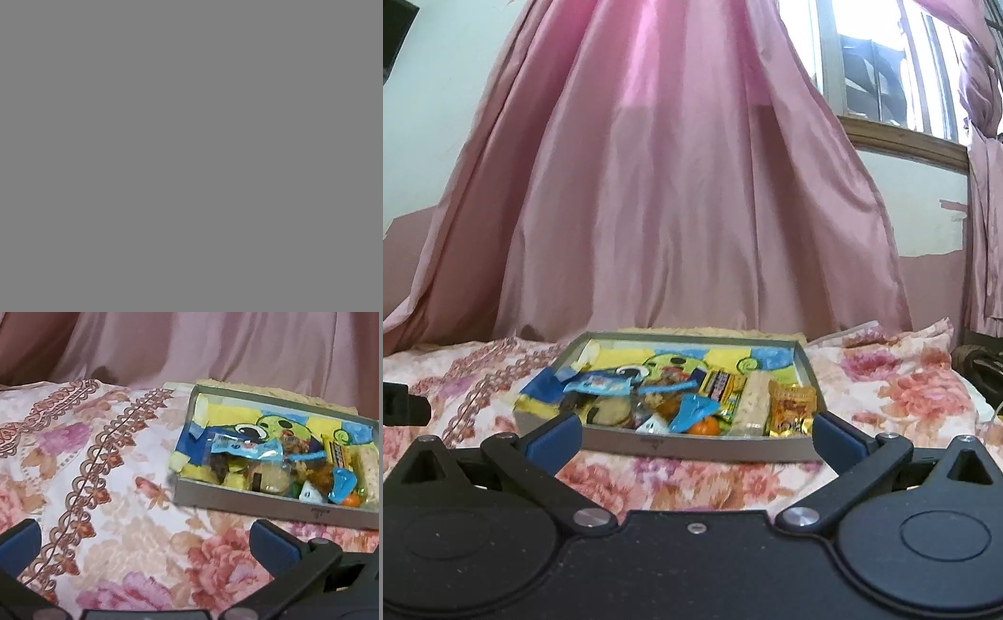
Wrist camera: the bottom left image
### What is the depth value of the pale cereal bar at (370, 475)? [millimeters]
403 millimeters or so.

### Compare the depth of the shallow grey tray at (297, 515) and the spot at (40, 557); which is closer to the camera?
The closer one is the spot at (40, 557).

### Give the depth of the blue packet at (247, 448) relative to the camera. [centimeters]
Somewhere near 40.9 centimeters.

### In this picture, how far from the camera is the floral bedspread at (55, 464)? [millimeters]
I'd estimate 386 millimeters.

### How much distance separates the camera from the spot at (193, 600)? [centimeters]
Looks like 29.3 centimeters.

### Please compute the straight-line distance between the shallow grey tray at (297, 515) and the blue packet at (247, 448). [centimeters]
~10.6 centimeters

